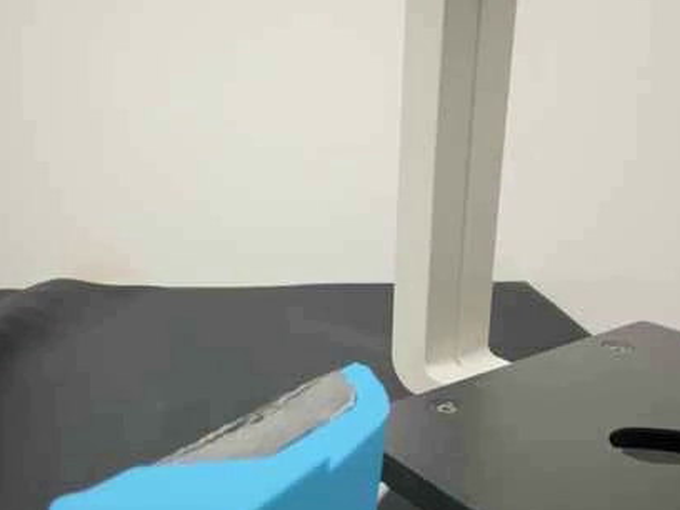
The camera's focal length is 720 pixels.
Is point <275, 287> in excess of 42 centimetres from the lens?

yes

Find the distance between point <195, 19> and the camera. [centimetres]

91.3 centimetres

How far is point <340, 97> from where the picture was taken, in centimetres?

94.4 centimetres

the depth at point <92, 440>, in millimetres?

576 millimetres

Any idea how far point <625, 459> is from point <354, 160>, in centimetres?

75.9 centimetres

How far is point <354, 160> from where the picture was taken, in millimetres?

965 millimetres

